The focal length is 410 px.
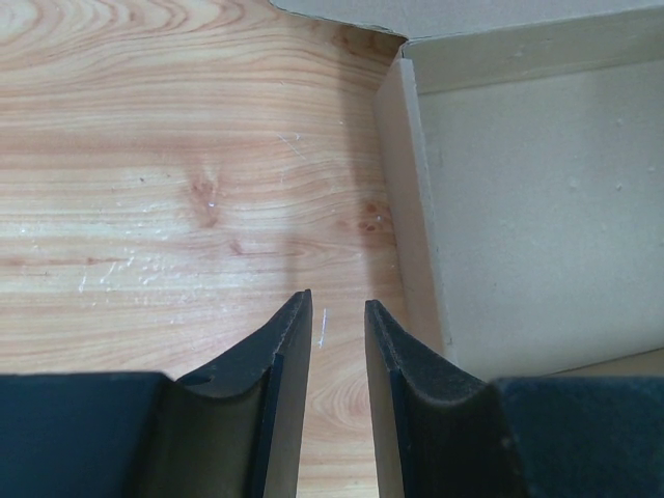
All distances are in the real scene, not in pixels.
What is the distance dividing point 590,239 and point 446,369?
202 mm

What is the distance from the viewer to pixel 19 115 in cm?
20.5

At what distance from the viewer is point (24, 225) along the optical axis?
209mm

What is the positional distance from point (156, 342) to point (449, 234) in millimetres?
174

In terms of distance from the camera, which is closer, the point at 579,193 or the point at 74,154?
the point at 74,154

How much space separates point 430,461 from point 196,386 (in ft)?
0.127

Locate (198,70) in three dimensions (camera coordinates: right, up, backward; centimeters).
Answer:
(-7.4, 9.7, -21.3)

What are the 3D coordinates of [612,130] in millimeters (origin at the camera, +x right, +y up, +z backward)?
(159, 71, -232)

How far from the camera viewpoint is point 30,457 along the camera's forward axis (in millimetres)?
30

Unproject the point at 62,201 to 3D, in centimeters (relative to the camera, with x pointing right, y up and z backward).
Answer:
(-14.5, 2.7, -21.1)

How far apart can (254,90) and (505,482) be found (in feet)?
0.725

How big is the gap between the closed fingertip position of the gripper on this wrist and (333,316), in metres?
0.085

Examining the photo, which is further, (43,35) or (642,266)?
(642,266)

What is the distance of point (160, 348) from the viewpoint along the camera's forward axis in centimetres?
22.3

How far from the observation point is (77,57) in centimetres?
20.6

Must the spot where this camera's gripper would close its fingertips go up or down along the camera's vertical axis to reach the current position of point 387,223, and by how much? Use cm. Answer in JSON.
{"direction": "up", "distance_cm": 3.5}

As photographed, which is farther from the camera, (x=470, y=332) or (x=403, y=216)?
(x=470, y=332)

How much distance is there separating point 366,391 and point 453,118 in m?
0.163

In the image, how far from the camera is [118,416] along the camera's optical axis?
0.032m

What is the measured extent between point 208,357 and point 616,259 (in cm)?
24.5

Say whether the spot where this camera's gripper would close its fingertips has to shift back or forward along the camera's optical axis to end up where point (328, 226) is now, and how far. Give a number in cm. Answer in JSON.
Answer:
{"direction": "forward", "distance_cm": 7.8}

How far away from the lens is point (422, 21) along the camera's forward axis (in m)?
0.195

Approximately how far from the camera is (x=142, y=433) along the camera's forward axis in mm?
32

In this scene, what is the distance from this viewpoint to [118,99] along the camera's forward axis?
0.688ft

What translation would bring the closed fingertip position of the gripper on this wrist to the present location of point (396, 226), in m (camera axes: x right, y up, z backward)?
(0.033, 0.033, -0.075)
